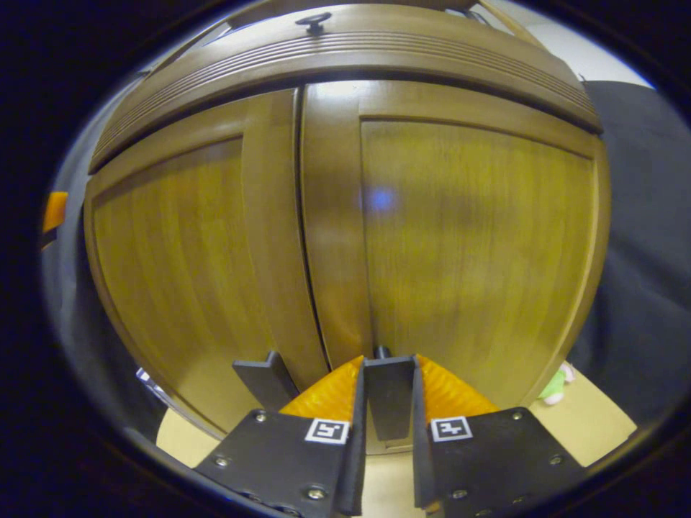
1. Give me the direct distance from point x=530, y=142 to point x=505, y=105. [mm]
34 millimeters
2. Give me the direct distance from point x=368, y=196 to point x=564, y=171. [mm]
152 millimeters
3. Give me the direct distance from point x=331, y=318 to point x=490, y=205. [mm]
124 millimeters
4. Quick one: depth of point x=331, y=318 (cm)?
13.2 centimeters
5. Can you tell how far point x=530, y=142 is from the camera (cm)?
9.6 centimeters
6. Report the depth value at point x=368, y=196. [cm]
11.4 centimeters
